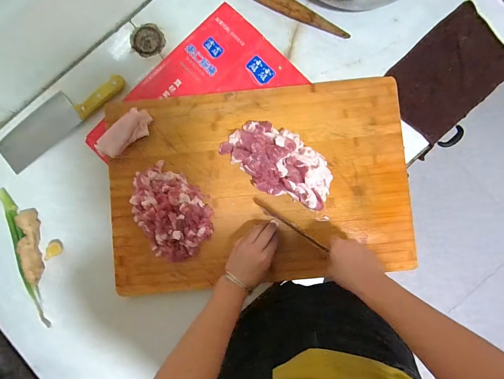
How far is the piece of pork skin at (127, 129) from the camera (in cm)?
53.2
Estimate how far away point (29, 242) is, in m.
0.540
